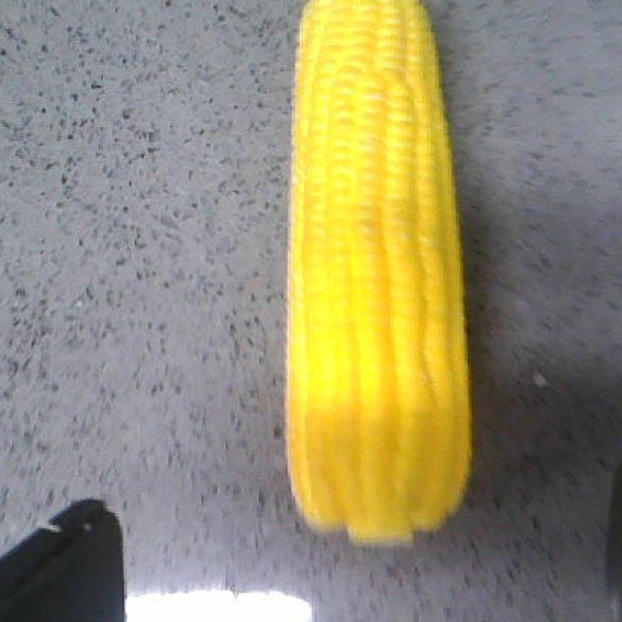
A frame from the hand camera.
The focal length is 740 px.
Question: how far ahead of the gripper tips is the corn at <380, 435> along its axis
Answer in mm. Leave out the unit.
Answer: 67

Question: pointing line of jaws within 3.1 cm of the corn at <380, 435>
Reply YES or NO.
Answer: YES

